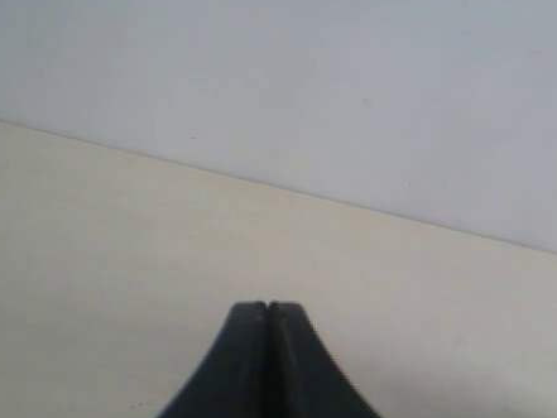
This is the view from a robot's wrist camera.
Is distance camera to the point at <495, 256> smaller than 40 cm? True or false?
False.
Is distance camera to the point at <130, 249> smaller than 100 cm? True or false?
True.
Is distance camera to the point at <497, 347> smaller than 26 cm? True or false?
False.
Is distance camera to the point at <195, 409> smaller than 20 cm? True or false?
True.
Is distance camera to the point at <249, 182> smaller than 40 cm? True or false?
False.
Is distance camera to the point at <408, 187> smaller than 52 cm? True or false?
False.
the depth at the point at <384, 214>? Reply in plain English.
From where the picture was taken, the point at <384, 214> is about 73.4 cm away.
